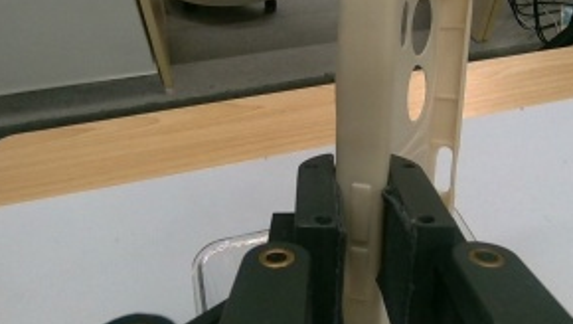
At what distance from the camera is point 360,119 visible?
8.6 cm

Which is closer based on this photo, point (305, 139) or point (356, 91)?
point (356, 91)

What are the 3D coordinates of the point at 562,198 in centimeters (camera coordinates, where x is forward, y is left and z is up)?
(25.6, -17.2, -2.3)

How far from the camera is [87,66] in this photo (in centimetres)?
129.1

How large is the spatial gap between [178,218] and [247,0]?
5.187 ft

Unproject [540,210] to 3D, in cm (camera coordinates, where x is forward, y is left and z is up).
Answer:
(25.0, -15.5, -2.9)

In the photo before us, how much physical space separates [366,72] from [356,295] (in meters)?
0.050

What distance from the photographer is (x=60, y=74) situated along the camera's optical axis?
4.230 ft

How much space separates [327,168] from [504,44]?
174.2 cm

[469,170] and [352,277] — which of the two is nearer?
[352,277]

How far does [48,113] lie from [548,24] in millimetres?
1764

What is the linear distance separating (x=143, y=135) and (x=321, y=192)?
11.15 inches

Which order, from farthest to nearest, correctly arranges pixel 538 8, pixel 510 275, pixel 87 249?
1. pixel 538 8
2. pixel 87 249
3. pixel 510 275

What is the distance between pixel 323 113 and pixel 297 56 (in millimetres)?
1220

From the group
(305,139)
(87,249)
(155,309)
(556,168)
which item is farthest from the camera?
(305,139)

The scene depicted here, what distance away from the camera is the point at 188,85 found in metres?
1.426

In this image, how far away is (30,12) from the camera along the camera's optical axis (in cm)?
115.4

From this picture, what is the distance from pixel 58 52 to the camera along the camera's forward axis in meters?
1.243

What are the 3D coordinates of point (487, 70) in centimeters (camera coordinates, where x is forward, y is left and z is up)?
(39.3, -19.0, 8.7)

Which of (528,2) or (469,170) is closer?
(469,170)

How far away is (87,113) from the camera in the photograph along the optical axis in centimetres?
128.0

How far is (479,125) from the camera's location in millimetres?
306

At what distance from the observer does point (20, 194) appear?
1.000 feet
